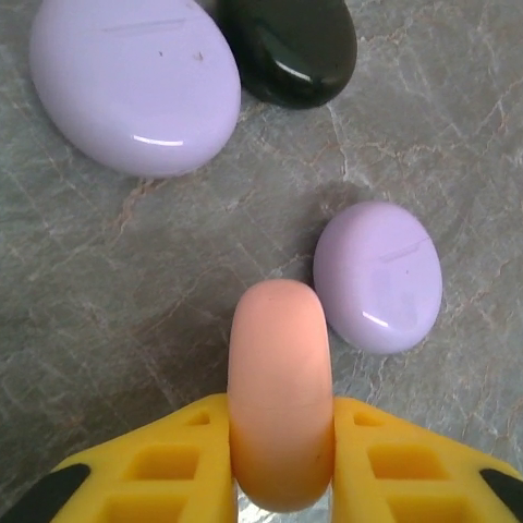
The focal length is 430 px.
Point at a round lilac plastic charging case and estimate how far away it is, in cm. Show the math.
Location: (135, 76)
Opposite edges: (36, 88), (240, 88)
Apparent size = 240 - 36 = 204 px
True size ≈ 4.7 cm
Depth = focal length · true size / apparent size = 430 · 4.7 / 204 = 9.9 cm
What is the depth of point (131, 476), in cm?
6.3
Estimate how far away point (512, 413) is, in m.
0.19
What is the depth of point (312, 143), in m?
0.15
